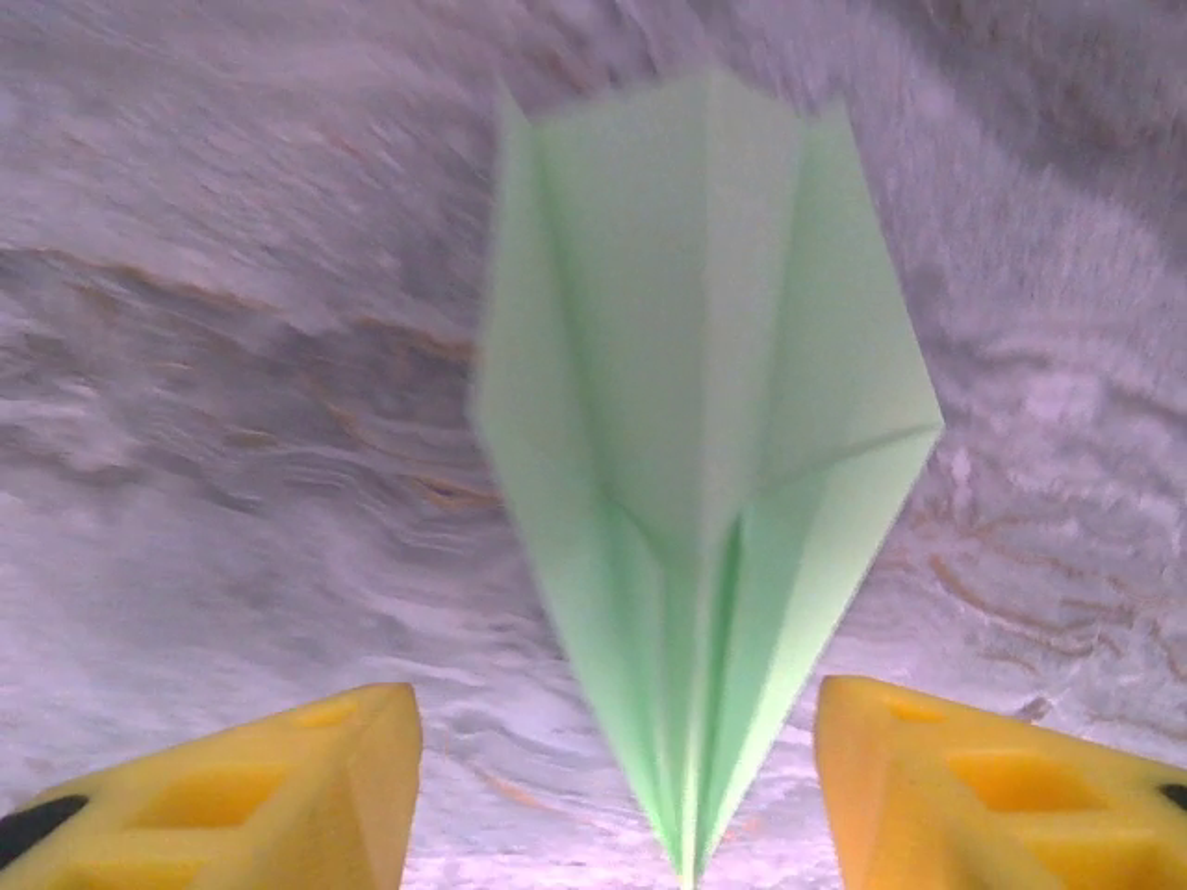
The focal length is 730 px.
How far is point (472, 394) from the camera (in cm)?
19.7
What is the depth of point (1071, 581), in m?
0.203
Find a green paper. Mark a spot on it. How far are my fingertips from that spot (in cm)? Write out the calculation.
Where the fingertips would meet: at (612, 719), depth ≈ 9.3 cm
Green paper: at (707, 412), depth ≈ 18.2 cm
Forward = object depth - fingertip depth = 18.2 - 9.3 = 8.9 cm
Right of the fingertips ≈ 2.5 cm
Down from the fingertips ≈ -4.3 cm
Distance = √(forward² + right² + down²) = √(8.9² + 2.5² + (-4.3)²) = 10.2 cm
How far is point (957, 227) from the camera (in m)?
0.209
